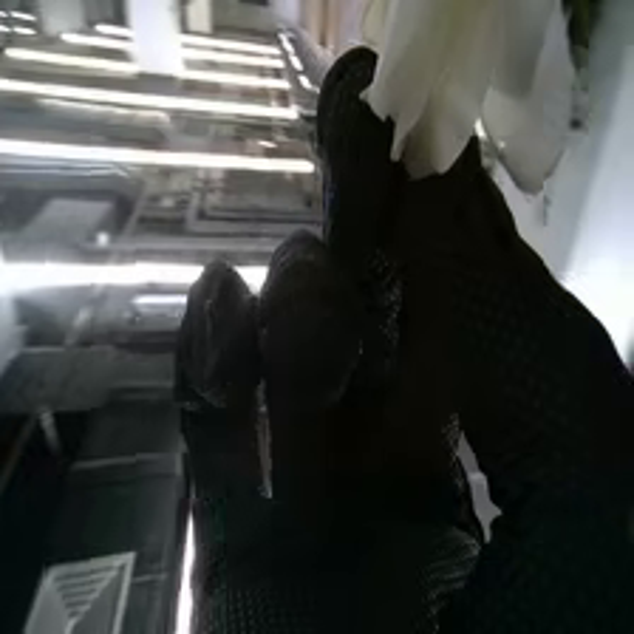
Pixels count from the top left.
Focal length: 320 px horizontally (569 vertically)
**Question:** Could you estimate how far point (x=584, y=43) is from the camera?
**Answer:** I'd say 1869 mm.

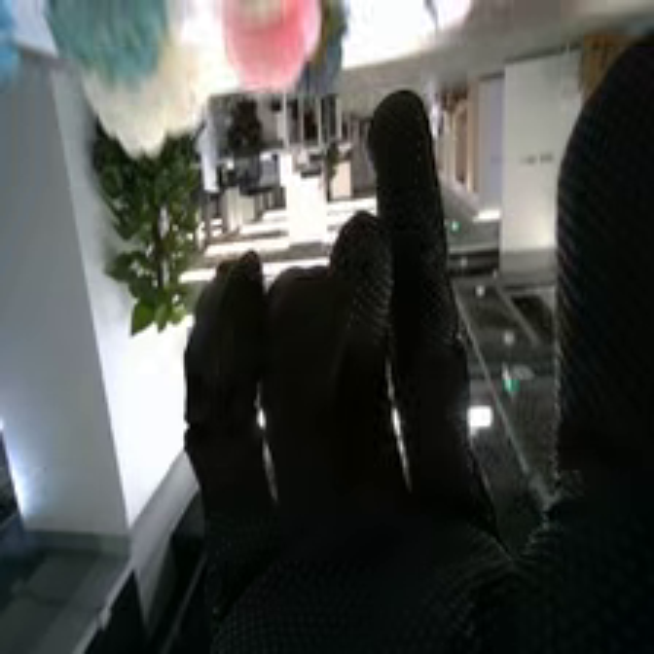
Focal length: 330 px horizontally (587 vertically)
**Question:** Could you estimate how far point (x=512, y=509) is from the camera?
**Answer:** I'd say 2604 mm.

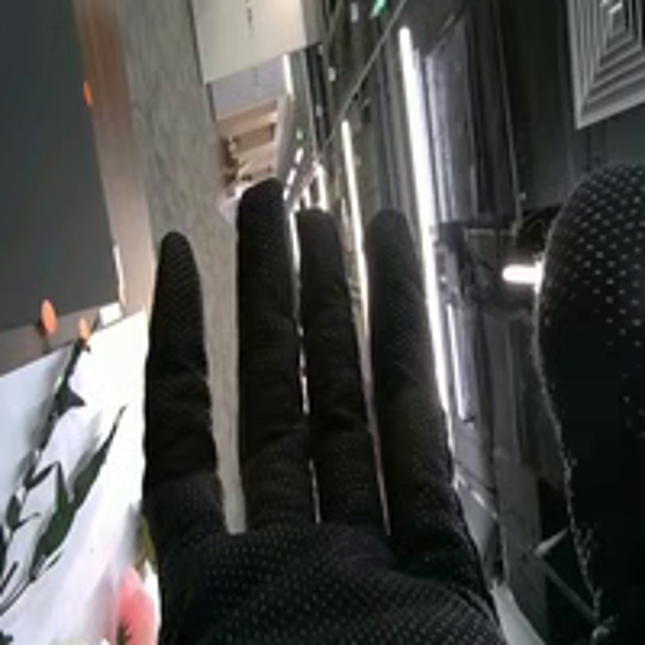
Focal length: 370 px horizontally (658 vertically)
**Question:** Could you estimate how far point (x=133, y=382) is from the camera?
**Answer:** I'd say 354 mm.

